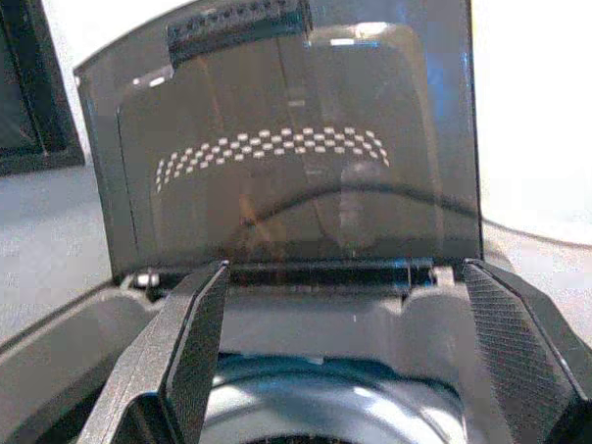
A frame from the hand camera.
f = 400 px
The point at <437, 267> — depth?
35.5 cm.
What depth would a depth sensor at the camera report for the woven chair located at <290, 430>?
Not in this picture.
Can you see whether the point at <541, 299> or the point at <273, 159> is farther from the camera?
The point at <273, 159>.
